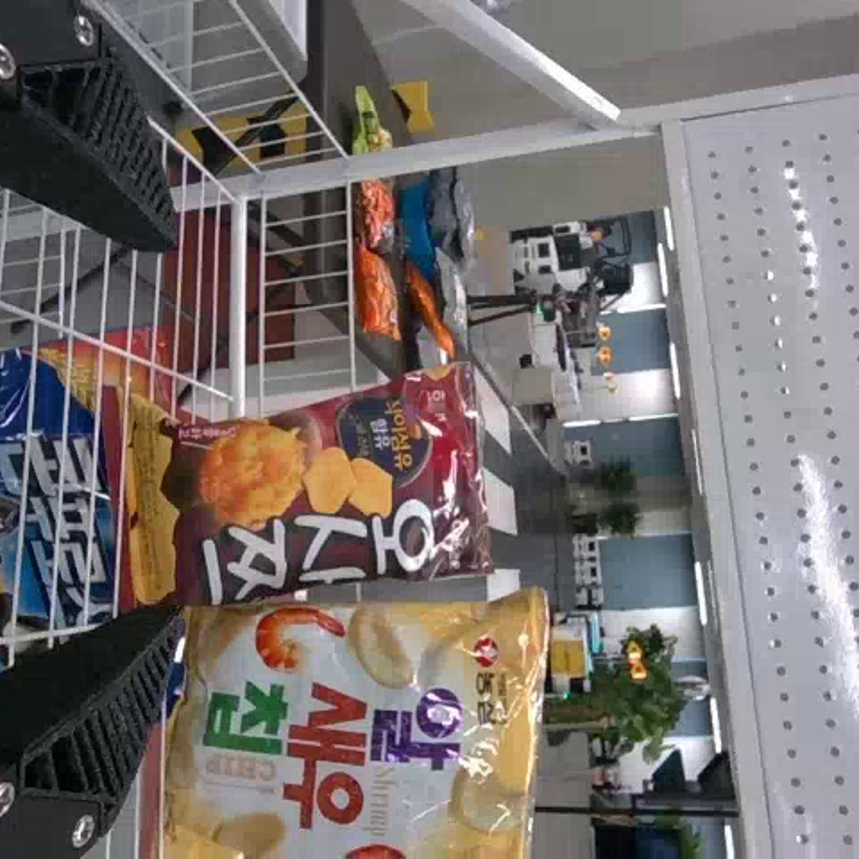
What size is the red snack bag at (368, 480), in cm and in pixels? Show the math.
Actual size ≈ 20.8 cm
Edges: (173, 504), (478, 467)
Size in the image = sqrt((478 - 173)^2 + (504 - 467)^2) = 307 px
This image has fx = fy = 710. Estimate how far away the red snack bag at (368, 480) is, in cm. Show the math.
Depth = focal length * actual size / size in the image = 710 * 20.8 / 307 = 48.1 cm
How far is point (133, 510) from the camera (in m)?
0.426
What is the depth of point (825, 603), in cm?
42.6
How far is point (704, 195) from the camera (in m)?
0.494
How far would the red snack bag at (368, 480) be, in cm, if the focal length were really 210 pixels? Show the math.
Depth = focal length * actual size / size in the image = 210 * 20.8 / 307 = 14.2 cm
